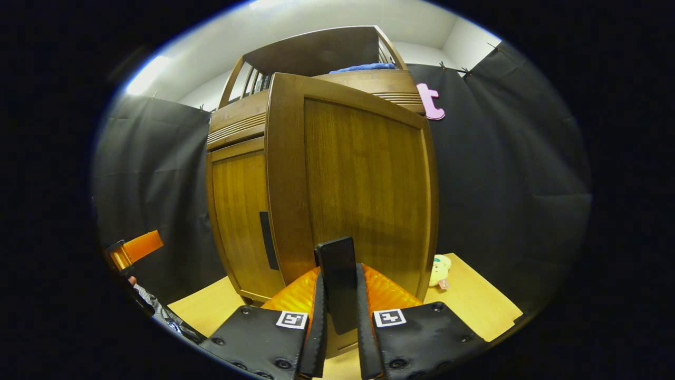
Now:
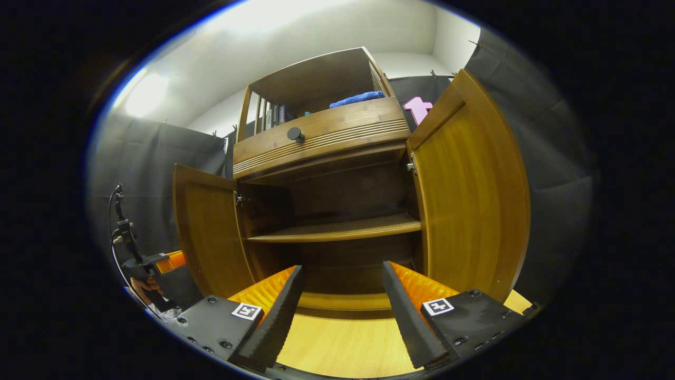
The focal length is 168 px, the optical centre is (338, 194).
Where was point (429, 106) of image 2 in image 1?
[435, 95]
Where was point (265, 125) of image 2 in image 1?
[252, 94]
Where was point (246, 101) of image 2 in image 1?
[236, 70]
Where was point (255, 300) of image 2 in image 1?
on the gripper
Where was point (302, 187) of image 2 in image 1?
hidden
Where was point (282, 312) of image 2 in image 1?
on the gripper
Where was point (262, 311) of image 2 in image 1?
on the gripper
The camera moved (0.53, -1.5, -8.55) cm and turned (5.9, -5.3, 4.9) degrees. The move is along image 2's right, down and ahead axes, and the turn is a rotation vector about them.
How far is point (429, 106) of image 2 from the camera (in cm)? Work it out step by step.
In image 1: (435, 95)
Lens distortion: too large to triangulate
Depth ≈ 79.9 cm
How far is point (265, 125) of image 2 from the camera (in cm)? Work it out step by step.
In image 1: (252, 94)
Lens distortion: too large to triangulate
Depth ≈ 73.2 cm
